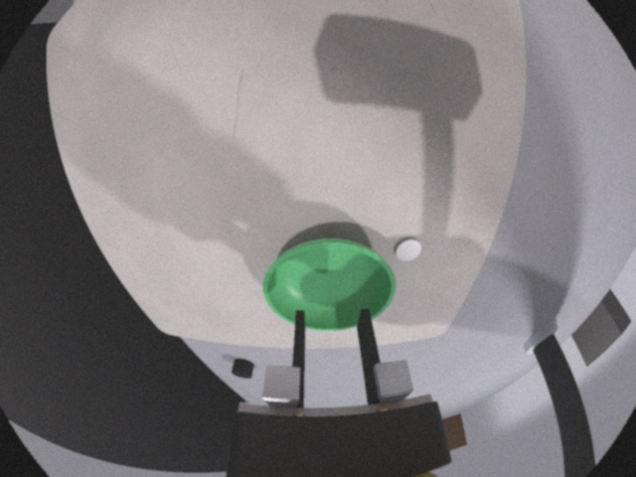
[request] Measured from the camera, is the coin located at (407,249) farther than the cap located at (242,368)?
[reply] No.
[request] quick q: the bowl located at (329,283) under 9 centimetres from the cam?
[reply] No.
[request] Report the depth difference of pixel (420,278) with respect to pixel (224,217).
[reply] The gap is 2.7 centimetres.
